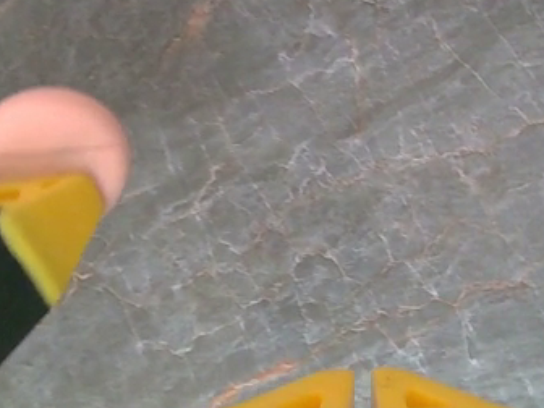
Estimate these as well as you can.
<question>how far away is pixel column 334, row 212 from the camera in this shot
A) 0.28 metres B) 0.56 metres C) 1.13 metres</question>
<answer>A) 0.28 metres</answer>
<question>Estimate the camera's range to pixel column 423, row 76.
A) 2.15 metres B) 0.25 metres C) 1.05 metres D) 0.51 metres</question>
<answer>B) 0.25 metres</answer>
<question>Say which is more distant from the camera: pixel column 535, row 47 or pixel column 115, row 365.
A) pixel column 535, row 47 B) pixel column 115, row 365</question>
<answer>B) pixel column 115, row 365</answer>
